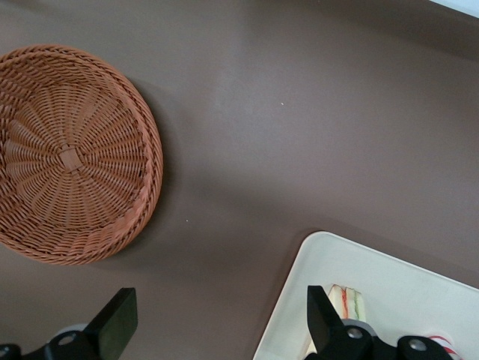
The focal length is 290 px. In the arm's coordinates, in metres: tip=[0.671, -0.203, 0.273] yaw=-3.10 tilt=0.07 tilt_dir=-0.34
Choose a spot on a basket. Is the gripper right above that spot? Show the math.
Basket: pixel (82, 155)
Going straight down, the gripper lands at: (244, 193)
Offset right in the image ≈ -0.241 m
Offset up in the image ≈ 0.058 m
Image right, in the arm's axes = (cos(yaw), sin(yaw)) = (cos(-3.10), sin(-3.10)) = (-0.999, -0.042)
Image up, in the arm's axes = (-sin(yaw), cos(yaw)) = (0.042, -0.999)
Move = offset right × image right + offset up × image up = -0.241 × (-0.999, -0.042) + 0.058 × (0.042, -0.999) = (0.243, -0.048) m
New position = tip + move = (0.671, -0.203) + (0.243, -0.048) = (0.914, -0.251) m
Length of the move = √(0.243² + (-0.048)²) = 0.248 m
Lined up (within 0.02 m)? 0.248 ≥ 0.02, so no
